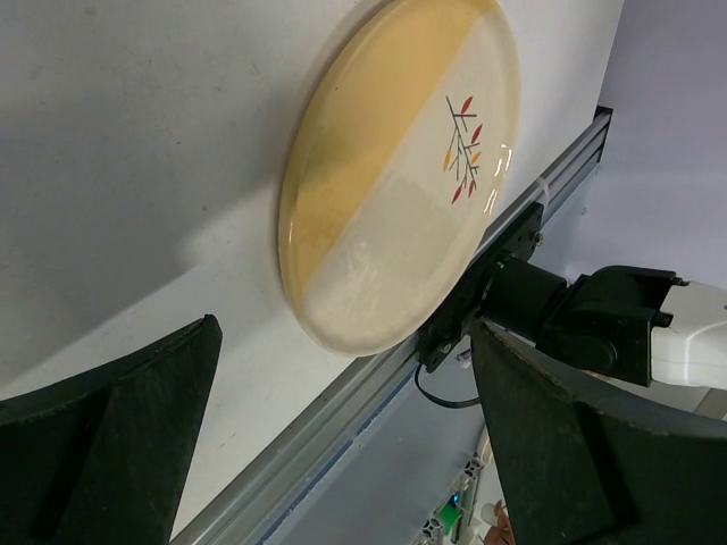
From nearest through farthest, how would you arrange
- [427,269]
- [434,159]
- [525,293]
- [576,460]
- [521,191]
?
[576,460] → [434,159] → [427,269] → [525,293] → [521,191]

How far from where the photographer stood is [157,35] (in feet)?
0.417

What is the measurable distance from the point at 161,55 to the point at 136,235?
5.7cm

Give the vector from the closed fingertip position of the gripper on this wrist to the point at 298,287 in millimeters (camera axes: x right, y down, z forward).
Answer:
(-24, -12, 61)

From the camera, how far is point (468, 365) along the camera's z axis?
0.515m

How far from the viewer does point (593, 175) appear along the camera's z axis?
587 mm

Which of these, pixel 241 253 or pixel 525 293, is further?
pixel 525 293

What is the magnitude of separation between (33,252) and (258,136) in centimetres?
8.3

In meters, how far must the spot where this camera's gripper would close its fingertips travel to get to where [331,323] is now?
0.097

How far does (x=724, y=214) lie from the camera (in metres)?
0.512

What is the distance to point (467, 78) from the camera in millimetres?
248

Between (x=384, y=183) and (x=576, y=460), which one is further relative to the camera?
(x=384, y=183)

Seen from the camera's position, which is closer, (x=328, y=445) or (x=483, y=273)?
(x=328, y=445)

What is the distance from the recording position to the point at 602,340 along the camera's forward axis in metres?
0.319

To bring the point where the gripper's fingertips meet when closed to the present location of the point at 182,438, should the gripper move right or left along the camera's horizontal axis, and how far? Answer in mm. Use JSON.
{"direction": "left", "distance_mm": 42}

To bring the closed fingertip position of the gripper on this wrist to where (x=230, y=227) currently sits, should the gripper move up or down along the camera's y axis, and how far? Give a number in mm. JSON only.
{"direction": "up", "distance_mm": 37}

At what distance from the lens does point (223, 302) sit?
189 mm

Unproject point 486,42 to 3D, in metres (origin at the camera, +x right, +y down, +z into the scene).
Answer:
(0.070, -0.131, 0.248)

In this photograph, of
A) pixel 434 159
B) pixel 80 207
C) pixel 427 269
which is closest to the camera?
pixel 80 207

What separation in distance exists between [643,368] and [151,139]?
33.5 cm

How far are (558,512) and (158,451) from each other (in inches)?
3.50

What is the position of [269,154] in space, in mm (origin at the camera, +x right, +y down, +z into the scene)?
(-36, -48, 176)

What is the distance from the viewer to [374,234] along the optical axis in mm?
244

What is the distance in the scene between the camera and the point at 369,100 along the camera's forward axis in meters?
0.195

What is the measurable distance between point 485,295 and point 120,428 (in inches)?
13.56

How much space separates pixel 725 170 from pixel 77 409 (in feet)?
2.053

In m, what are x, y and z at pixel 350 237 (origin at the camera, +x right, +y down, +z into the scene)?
(-0.006, -0.019, 0.229)
